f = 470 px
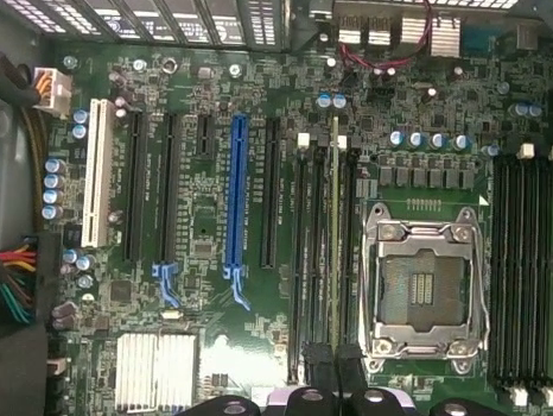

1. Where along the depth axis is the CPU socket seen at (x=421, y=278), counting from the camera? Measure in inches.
11.1
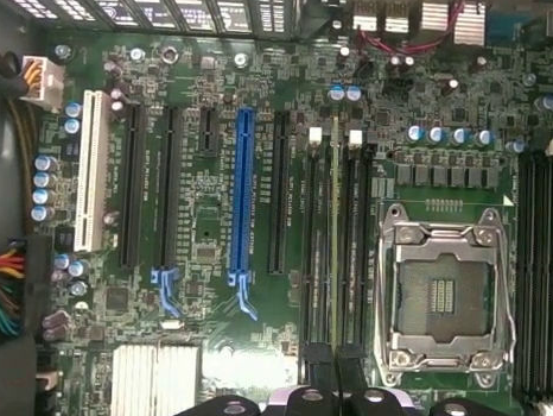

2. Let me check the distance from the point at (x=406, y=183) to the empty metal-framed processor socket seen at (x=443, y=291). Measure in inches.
2.5
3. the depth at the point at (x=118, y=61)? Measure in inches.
10.5
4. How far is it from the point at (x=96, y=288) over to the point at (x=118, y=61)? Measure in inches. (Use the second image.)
5.0
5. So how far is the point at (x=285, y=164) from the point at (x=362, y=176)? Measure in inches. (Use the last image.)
1.7
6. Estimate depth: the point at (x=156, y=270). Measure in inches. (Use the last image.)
10.0
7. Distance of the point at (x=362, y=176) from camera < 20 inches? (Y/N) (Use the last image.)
Y
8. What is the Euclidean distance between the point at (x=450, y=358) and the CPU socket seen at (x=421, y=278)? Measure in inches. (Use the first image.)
2.0
